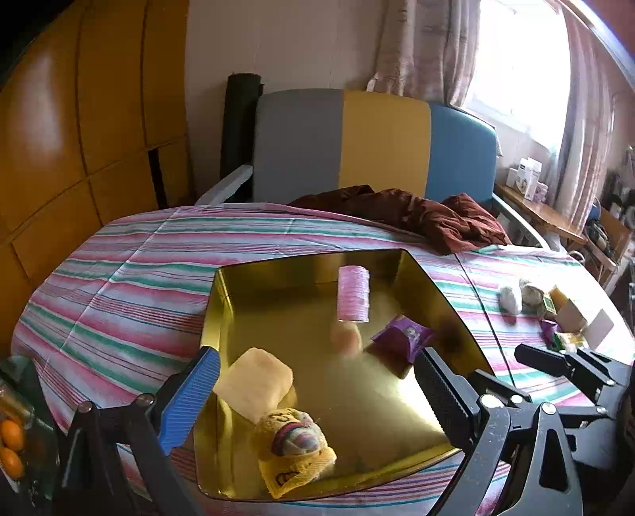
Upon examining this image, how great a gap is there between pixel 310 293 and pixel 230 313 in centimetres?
11.6

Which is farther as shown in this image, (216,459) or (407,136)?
(407,136)

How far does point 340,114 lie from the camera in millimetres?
836

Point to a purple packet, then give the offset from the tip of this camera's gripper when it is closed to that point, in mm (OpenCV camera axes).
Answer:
(401, 341), offset (96, 36, 127)

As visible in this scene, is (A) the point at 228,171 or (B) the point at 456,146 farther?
(A) the point at 228,171

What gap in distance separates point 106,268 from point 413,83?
1375 mm

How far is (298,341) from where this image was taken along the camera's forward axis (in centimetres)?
28.6

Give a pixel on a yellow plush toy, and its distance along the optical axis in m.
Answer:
[295,444], 0.143 m

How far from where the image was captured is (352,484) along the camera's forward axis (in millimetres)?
158

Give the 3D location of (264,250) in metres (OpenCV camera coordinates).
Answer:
(-0.094, -0.049, 0.433)

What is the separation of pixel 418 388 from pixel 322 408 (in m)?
0.108

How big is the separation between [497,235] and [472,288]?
23.7 centimetres

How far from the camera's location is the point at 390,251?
1.137ft

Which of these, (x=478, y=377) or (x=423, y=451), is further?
(x=423, y=451)

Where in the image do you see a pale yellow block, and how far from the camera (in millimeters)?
(256,383), 200 millimeters

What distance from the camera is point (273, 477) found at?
0.139m

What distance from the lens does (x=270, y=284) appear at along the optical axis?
13.63 inches

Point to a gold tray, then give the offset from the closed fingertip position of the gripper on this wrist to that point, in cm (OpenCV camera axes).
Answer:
(222, 301), offset (-12.8, -0.3, 18.7)

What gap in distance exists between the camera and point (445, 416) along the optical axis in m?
0.072

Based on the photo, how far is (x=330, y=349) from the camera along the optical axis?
0.279m

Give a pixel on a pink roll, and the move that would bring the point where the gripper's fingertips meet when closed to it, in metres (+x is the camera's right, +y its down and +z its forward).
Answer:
(353, 293), offset (0.042, -0.017, 0.147)

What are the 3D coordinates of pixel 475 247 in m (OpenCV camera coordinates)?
(0.348, -0.068, 0.448)
